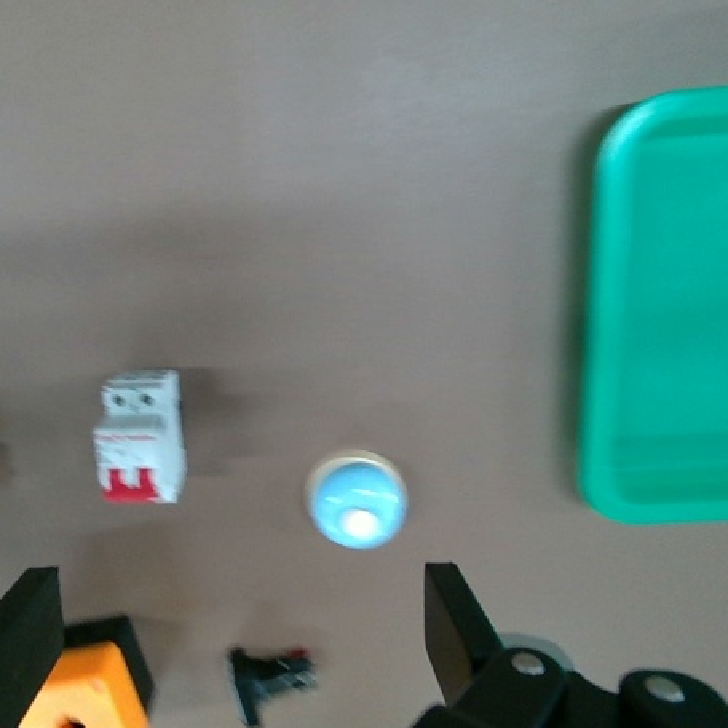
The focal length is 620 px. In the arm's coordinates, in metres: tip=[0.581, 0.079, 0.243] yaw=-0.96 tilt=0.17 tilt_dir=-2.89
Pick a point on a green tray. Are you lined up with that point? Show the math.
Green tray: at (685, 404)
Spot straight below the gripper: (285, 338)
Offset right in the picture ≈ 0.266 m
Offset up in the picture ≈ -0.044 m
Picture right, in the arm's axes = (cos(yaw), sin(yaw)) = (cos(-0.96), sin(-0.96)) = (0.574, -0.819)
Picture up, in the arm's axes = (-sin(yaw), cos(yaw)) = (0.819, 0.574)
Move = offset right × picture right + offset up × picture up = 0.266 × (0.574, -0.819) + (-0.044) × (0.819, 0.574) = (0.117, -0.243) m
Goal = tip + move = (0.581, 0.079) + (0.117, -0.243) = (0.698, -0.164) m
Length of the move = √(0.117² + (-0.243)²) = 0.270 m
Lined up (within 0.02 m)? 0.270 ≥ 0.02, so no
